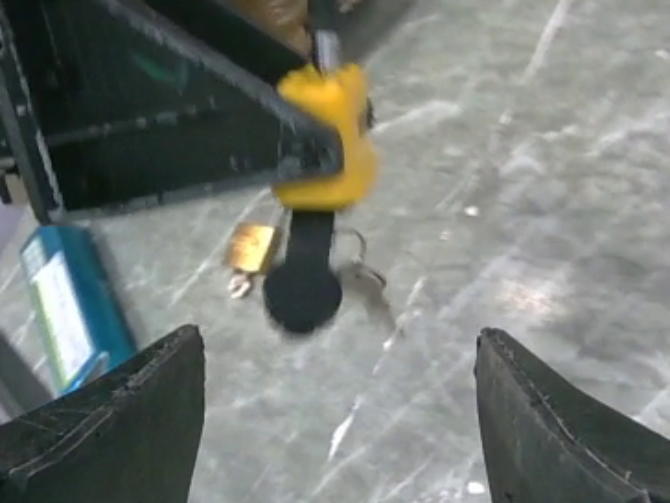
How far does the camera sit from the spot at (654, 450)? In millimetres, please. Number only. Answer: 82
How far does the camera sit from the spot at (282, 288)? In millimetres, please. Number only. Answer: 204
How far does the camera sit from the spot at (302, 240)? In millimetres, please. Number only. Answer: 210
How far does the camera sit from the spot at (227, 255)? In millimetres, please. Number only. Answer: 501
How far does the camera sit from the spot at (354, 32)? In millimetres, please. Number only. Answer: 510
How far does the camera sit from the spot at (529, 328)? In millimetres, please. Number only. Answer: 342
